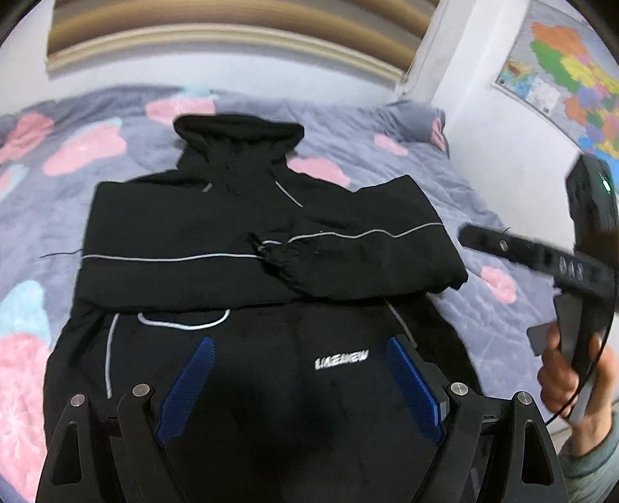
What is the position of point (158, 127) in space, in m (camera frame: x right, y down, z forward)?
(-0.380, -0.325, 0.503)

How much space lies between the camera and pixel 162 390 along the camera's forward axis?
62mm

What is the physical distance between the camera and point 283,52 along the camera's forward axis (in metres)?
0.67

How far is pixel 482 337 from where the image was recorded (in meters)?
0.36

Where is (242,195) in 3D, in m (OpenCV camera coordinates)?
(-0.109, -0.093, 0.399)

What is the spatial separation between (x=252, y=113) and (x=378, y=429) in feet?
2.63

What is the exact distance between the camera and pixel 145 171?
15.32 inches

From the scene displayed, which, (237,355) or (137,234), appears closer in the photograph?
(237,355)

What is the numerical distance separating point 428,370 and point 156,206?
1.219 feet

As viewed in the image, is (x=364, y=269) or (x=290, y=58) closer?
(x=364, y=269)

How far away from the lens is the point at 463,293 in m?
0.42

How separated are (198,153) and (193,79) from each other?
18.68 inches

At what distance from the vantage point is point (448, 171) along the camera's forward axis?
775 mm

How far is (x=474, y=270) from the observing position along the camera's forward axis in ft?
1.59

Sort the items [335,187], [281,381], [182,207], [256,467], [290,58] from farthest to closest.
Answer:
[290,58]
[335,187]
[182,207]
[281,381]
[256,467]

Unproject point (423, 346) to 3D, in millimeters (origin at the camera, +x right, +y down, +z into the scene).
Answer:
(156, 125, 298)

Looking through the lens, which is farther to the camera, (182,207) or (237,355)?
(182,207)

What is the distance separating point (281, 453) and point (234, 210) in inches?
12.86

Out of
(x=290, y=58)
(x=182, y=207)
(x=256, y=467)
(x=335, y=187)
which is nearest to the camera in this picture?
(x=256, y=467)

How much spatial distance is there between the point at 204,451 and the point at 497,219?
0.89 m

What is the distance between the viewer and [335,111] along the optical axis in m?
0.81

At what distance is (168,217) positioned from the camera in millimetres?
312

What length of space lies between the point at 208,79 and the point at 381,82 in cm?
68.9
